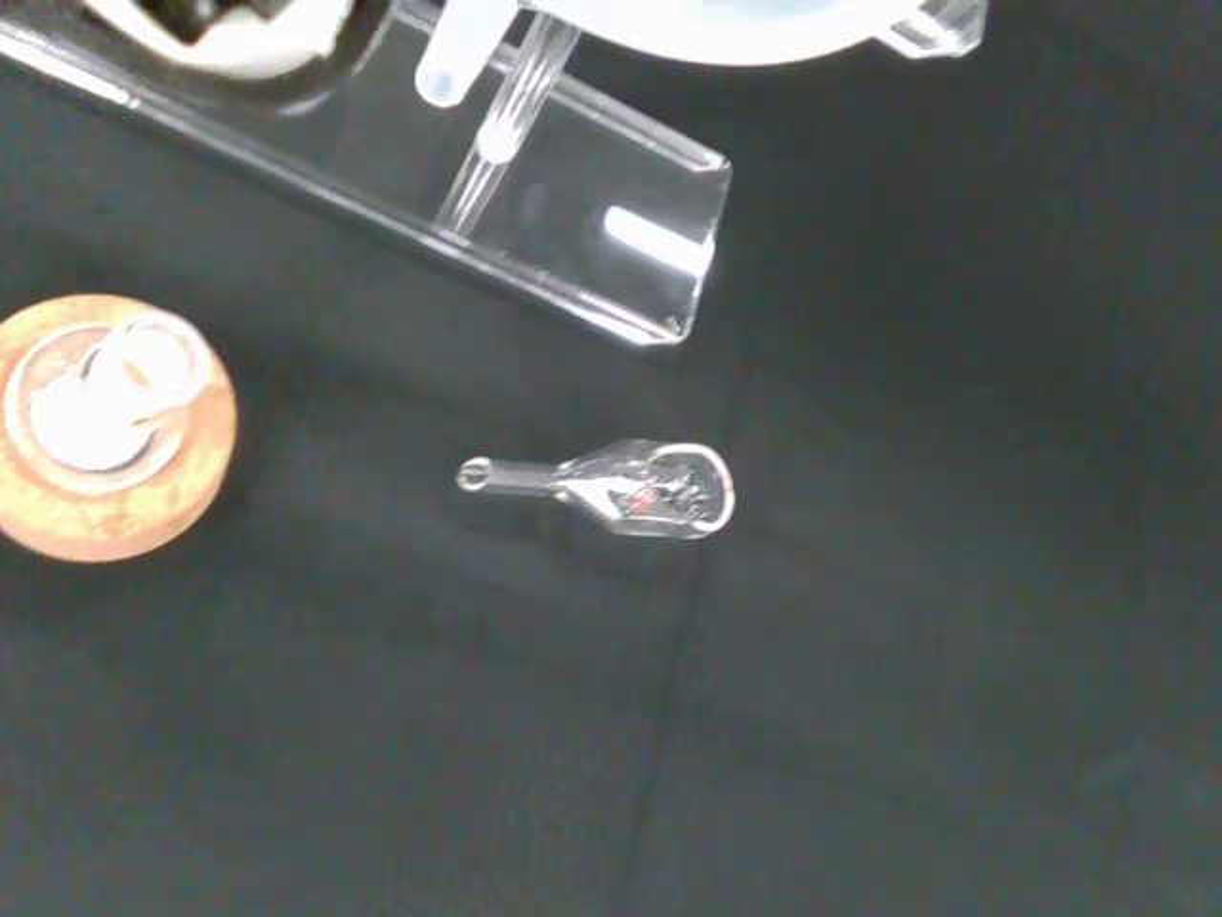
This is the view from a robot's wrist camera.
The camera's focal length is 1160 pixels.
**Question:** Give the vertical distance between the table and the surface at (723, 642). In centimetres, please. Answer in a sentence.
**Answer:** Its height is 0.0 cm.

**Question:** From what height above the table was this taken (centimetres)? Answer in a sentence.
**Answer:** The camera is at 40.0 cm.

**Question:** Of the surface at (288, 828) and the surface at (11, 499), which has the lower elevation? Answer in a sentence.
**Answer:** The surface at (288, 828) is lower.

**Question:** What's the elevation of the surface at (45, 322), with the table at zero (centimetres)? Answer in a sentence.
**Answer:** Its height is 2.7 cm.

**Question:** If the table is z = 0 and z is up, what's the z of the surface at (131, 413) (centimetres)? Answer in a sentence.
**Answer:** Its height is 3.3 cm.

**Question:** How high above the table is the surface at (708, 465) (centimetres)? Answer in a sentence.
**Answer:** Its height is 1.5 cm.

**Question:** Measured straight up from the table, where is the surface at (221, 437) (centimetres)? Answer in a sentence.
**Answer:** It's 2.0 cm up.

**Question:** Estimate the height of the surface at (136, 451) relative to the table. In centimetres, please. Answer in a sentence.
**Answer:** Its height is 2.5 cm.

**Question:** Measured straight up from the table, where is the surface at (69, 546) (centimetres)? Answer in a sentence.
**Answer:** Its height is 1.6 cm.

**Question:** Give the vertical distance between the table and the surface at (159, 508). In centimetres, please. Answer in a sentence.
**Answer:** Its height is 2.1 cm.

